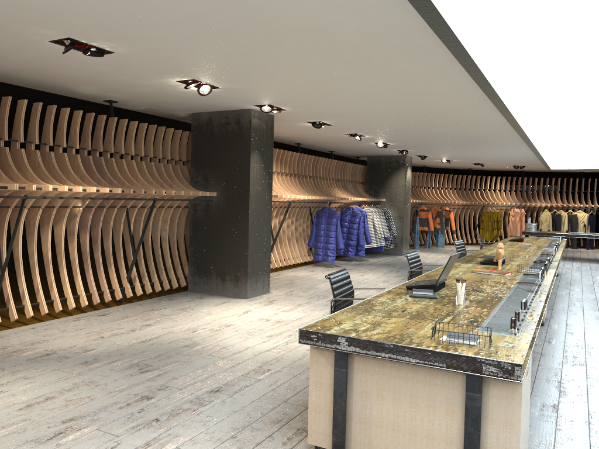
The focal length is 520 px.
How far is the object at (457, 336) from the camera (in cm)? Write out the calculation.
Edges: (431, 330), (491, 337)
Physical size ≈ 32.0 cm
Size in pixels = √((491 − 431)² + (337 − 330)²) = 60 px
Depth = focal length × physical size / size in pixels = 520 × 32.0 / 60 = 277.3 cm
